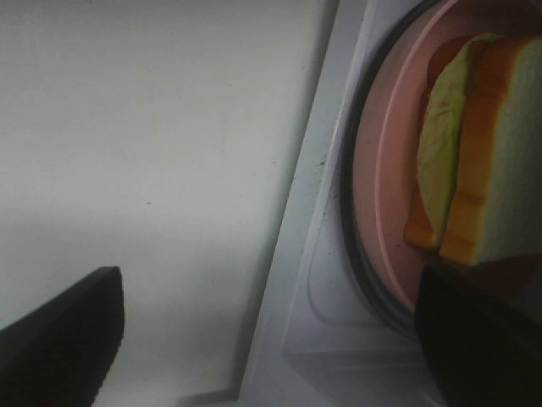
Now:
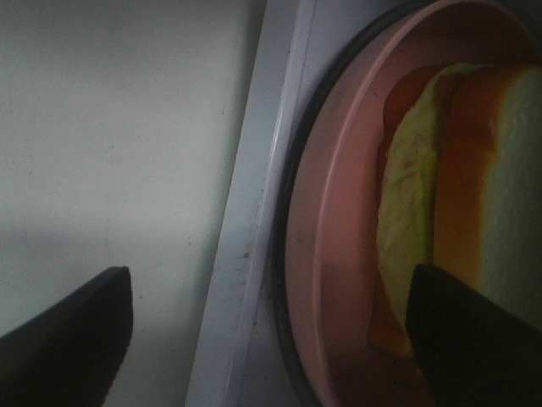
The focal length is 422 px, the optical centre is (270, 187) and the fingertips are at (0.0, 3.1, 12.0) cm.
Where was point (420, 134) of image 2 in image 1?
[454, 83]
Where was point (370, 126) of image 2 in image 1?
[417, 78]
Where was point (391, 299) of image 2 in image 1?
[424, 202]
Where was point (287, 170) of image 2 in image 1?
[354, 108]
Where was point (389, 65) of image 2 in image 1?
[434, 34]
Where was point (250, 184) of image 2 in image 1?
[326, 115]
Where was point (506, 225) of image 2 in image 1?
[512, 149]
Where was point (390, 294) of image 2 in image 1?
[424, 198]
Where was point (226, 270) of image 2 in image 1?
[305, 176]
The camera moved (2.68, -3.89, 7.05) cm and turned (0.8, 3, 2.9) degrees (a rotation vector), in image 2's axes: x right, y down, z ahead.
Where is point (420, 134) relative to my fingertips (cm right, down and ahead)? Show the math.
In image 1: (454, 83)
Lens distortion: small
With the camera's turn undone = (454, 83) rotated by (-0.8, -3, -2.9) degrees = (423, 83)
Parallax in y = 83 - 134 = -51 px
Pixels from centre = 83 - 187 = -104 px
Depth = (focal length * move down - pixels from centre * move ahead) / parallax = (422 * (-3.89) - (-104) * 7.05) / (-51) = (-1641.58 - (-733.2)) / (-51) = -908.38 / (-51) = 17.8 cm
Right of the camera = (x - centre x) * depth / focal length = (420 - 270) * 17.8 / 422 = 6.3 cm
Down from the camera = (y - centre y) * depth / focal length = (134 - 187) * 17.8 / 422 = -2.2 cm
From the fingertips = (right, down, depth) - fingertips = (6.3, -2.2, 17.8) - (0.0, 3.1, 12.0) = (6.3, -5.3, 5.8) cm
Between the fingers? no
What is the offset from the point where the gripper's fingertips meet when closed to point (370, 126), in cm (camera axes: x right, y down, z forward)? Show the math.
In image 1: (417, 78)
Lens distortion: small
With the camera's turn undone = (417, 78) rotated by (-0.8, -3, -2.9) degrees = (387, 79)
Parallax in y = 79 - 126 = -47 px
Pixels from centre = 79 - 187 = -108 px
Depth = (focal length * move down - pixels from centre * move ahead) / parallax = (422 * (-3.89) - (-108) * 7.05) / (-47) = (-1641.58 - (-761.4)) / (-47) = -880.18 / (-47) = 18.7 cm
Right of the camera = (x - centre x) * depth / focal length = (370 - 270) * 18.7 / 422 = 4.4 cm
Down from the camera = (y - centre y) * depth / focal length = (126 - 187) * 18.7 / 422 = -2.7 cm
From the fingertips = (right, down, depth) - fingertips = (4.4, -2.7, 18.7) - (0.0, 3.1, 12.0) = (4.4, -5.8, 6.7) cm
Between the fingers? no
